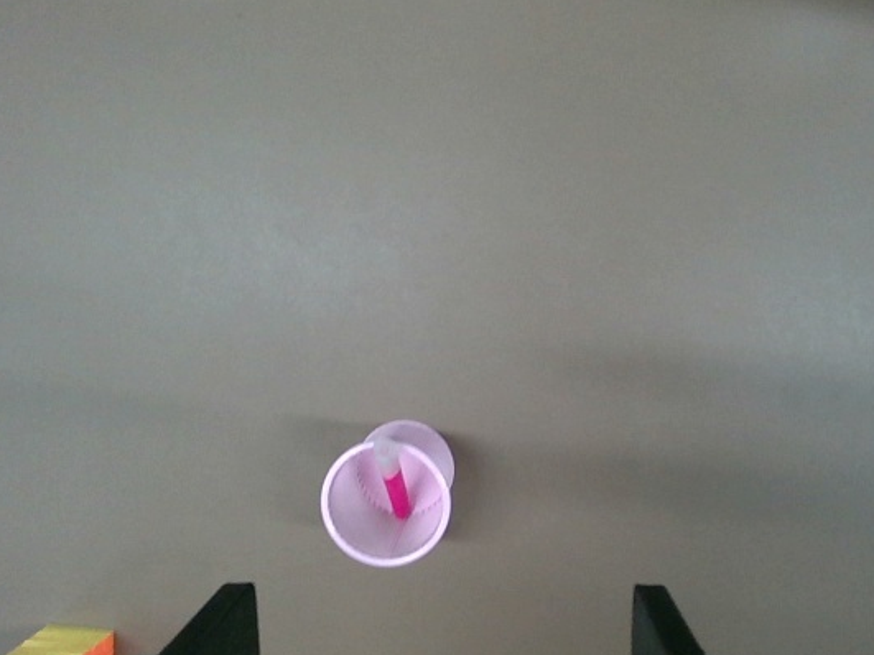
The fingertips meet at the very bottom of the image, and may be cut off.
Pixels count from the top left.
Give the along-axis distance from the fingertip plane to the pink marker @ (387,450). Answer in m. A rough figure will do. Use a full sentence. To be level with the pink marker @ (387,450), the gripper must still advance 0.26 m.
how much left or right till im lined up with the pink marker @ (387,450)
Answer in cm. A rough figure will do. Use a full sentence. The side-to-side move that centers the gripper on the pink marker @ (387,450) is 5 cm left.
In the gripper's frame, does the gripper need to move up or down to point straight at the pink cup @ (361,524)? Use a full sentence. For pointing at the pink cup @ (361,524), the required vertical shift in the tool frame is down.
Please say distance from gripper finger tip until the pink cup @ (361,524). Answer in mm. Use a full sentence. The distance from the fingertips to the pink cup @ (361,524) is 337 mm.
